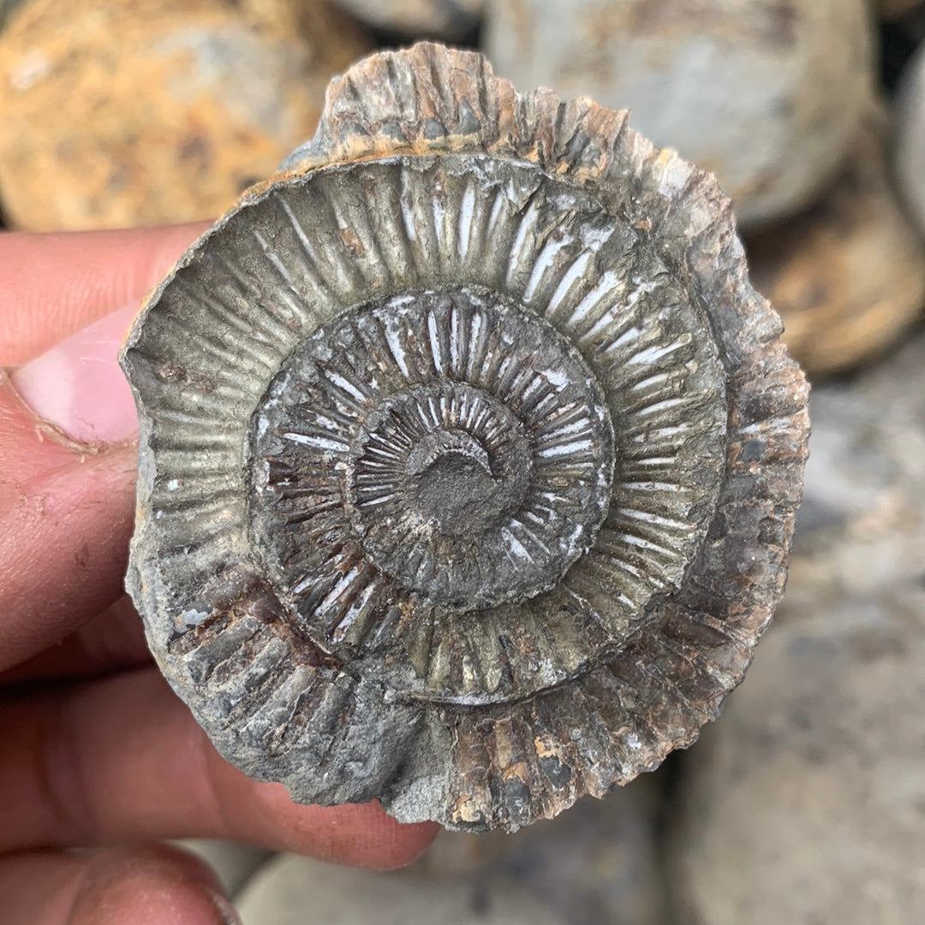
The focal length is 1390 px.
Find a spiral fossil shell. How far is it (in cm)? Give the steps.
Position in the image: (462, 455)
Edge pixels: (418, 815), (506, 83)
Size in the image = √((506 − 418)² + (815 − 83)²) = 737 px
Physical size ≈ 6.3 cm
Distance = focal length × physical size / size in the image = 1390 × 6.3 / 737 = 11.9 cm
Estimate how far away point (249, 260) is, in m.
0.118
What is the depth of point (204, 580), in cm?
11.8
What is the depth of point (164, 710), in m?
0.164
